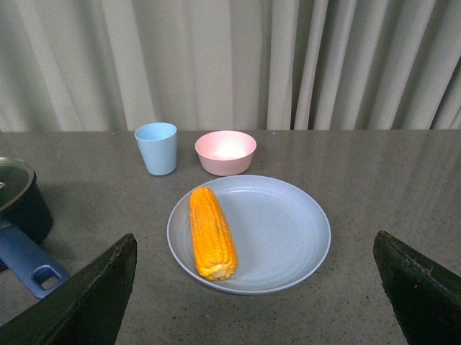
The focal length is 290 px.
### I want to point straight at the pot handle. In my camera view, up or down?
Down

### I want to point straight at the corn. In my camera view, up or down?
Down

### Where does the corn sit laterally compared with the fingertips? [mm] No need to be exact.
Left by 27mm

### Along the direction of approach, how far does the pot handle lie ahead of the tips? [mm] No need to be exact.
Approximately 106mm

